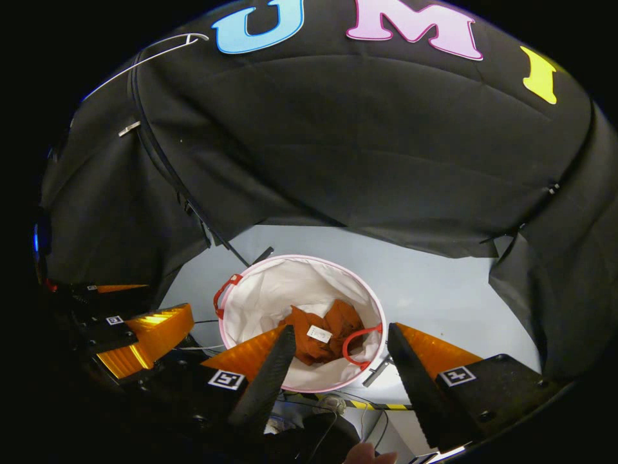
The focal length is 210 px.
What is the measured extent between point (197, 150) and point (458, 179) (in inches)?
40.94

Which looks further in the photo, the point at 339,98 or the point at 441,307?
the point at 441,307

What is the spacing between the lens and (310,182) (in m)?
0.774

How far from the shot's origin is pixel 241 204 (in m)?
1.049

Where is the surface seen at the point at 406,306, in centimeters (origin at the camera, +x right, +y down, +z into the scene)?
(53.4, 47.6, 98.6)

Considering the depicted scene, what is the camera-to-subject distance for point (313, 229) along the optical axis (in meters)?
1.263

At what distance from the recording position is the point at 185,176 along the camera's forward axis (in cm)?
83.3

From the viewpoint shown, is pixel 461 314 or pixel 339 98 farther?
pixel 461 314

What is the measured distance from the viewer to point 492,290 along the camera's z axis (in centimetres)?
88.9

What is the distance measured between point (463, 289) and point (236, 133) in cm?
147.5

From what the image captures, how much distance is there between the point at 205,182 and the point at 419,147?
36.10 inches

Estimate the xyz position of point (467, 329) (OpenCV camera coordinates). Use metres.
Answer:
(0.933, 0.677, 0.827)

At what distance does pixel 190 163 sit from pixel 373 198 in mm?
827

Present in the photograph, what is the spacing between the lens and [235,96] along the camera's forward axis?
1.593 ft

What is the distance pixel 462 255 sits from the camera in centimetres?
100.6

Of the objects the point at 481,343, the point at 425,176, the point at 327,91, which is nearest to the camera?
the point at 327,91

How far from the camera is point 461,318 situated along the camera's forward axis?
87.1 centimetres
